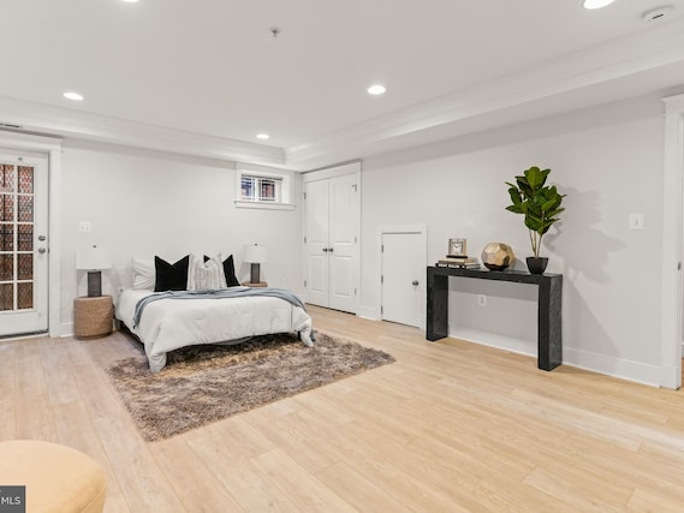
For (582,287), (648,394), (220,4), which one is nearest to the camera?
(220,4)

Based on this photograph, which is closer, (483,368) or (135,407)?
(135,407)

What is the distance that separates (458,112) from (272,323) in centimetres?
275

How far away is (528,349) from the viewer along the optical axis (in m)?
3.82

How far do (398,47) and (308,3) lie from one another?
2.62 feet

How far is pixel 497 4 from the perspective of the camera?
2.28 meters

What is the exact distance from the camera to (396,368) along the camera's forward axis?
3.40 m

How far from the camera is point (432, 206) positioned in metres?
4.63

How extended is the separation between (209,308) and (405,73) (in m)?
2.66

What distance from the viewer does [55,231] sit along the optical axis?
13.8 ft

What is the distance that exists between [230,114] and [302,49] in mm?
1679

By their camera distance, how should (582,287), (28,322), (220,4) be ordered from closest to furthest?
(220,4), (582,287), (28,322)

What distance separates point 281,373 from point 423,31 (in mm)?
2756

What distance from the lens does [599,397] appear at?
9.39 ft

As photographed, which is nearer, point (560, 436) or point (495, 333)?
point (560, 436)

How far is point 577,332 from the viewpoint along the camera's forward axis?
3.50 meters

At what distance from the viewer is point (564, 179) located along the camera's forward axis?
356cm

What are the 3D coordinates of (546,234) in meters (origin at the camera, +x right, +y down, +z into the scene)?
(1.91, -0.20, 3.68)

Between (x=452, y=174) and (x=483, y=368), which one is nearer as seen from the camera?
(x=483, y=368)

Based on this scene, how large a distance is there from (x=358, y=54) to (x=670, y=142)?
2.43 metres

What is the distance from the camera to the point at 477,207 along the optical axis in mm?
4191

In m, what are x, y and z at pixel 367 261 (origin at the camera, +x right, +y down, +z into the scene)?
(0.35, 0.07, 5.44)

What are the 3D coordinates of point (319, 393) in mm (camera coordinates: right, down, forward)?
(-173, 1014, 2837)
